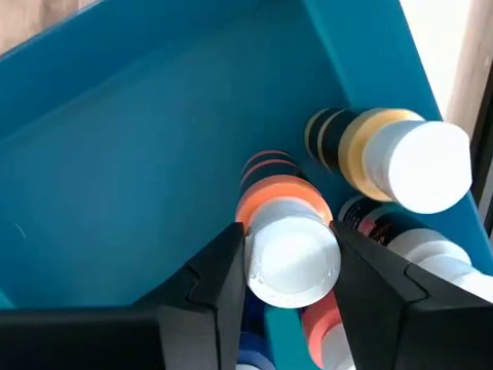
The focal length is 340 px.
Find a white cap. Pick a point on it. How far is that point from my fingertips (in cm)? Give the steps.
Where the fingertips would meet: at (294, 239), depth ≈ 10.9 cm
White cap: at (415, 155), depth ≈ 9.4 cm
Forward = object depth - fingertip depth = 9.4 - 10.9 = -1.5 cm
Right of the fingertips ≈ 3.3 cm
Down from the fingertips ≈ -2.6 cm
Distance = sqrt(forward^2 + right^2 + down^2) = sqrt((-1.5)^2 + 3.3^2 + (-2.6)^2) = 4.5 cm
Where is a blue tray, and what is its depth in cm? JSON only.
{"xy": [101, 132], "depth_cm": 18.3}
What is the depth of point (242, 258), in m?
0.09
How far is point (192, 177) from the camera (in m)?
0.19
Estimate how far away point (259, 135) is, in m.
0.19
